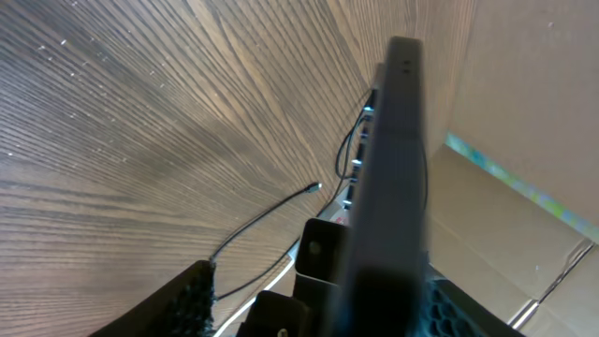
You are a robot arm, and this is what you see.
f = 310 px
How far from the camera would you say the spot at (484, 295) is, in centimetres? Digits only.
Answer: 82.3
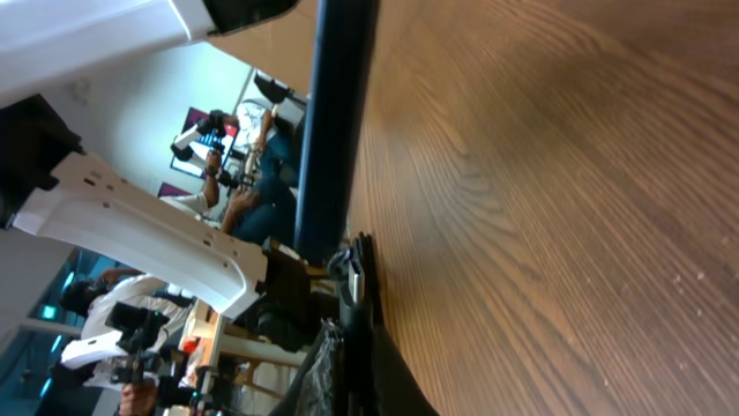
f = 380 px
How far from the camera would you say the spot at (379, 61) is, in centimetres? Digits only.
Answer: 85.5
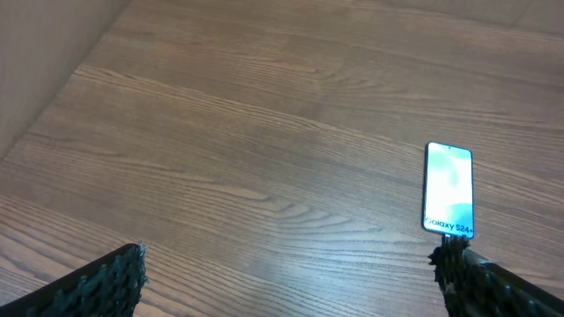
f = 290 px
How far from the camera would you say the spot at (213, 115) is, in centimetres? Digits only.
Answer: 52.9
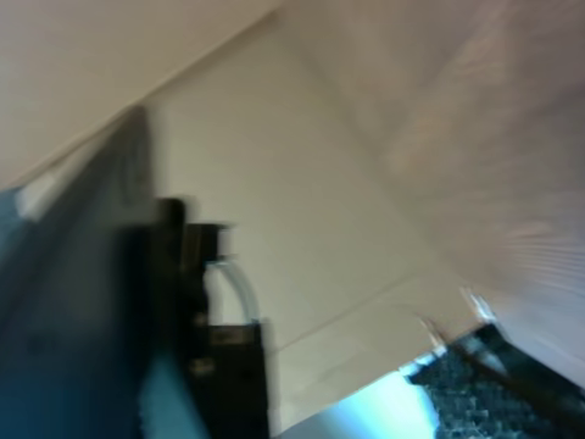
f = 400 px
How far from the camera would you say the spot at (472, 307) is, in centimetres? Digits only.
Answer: 86.9
